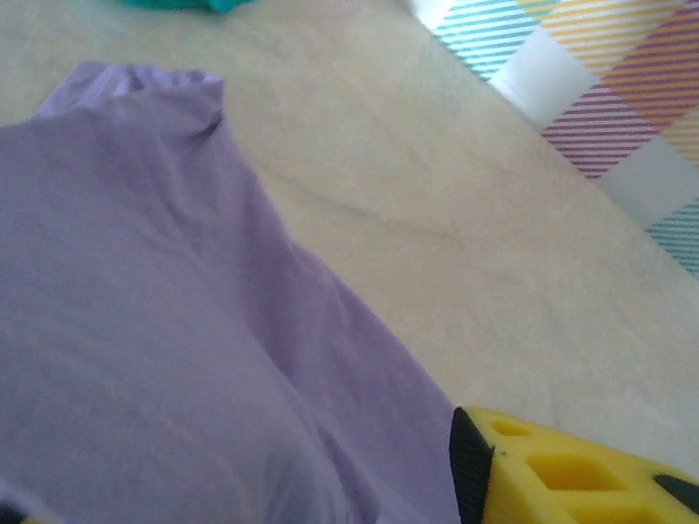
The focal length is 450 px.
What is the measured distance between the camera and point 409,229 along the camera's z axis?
317mm

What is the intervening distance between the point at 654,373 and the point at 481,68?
0.37 meters

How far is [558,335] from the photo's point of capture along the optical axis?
338 millimetres

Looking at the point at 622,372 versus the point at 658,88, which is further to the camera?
the point at 658,88

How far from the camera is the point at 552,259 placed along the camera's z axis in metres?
0.39

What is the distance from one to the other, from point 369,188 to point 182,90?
5.47 inches

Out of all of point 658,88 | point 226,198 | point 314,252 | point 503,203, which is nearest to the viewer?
point 226,198

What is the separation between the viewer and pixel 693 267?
1.768ft

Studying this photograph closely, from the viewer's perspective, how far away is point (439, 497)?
0.708 feet

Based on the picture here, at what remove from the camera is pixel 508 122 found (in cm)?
49.3

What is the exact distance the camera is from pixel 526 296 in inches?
13.53

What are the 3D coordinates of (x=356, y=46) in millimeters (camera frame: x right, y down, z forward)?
(6, -200, 413)

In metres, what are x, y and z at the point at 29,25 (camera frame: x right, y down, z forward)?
(-0.179, -0.133, 0.247)

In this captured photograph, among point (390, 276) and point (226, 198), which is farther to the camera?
point (390, 276)

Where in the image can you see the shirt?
[162, 332]

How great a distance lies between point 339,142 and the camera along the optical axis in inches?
12.93

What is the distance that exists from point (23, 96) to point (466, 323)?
284mm

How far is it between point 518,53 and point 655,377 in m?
0.36
